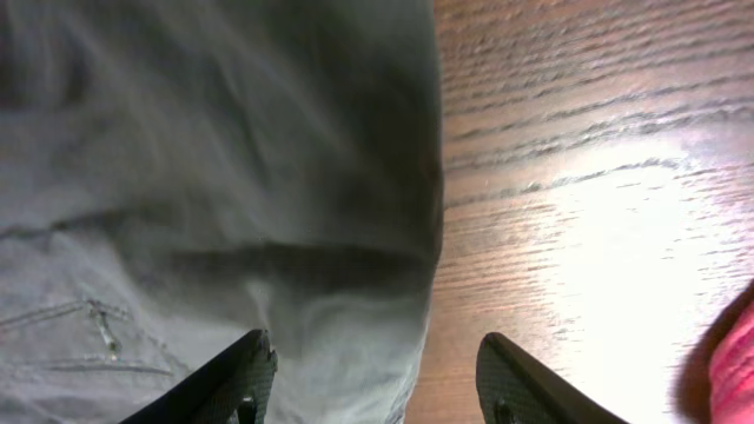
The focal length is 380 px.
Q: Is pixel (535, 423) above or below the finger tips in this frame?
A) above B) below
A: B
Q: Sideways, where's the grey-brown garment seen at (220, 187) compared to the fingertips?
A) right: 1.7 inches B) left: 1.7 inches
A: B
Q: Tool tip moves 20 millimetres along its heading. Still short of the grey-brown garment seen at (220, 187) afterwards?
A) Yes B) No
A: A
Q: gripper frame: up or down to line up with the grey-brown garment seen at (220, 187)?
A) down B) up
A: B
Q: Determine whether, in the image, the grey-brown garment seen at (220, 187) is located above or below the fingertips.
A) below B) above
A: B
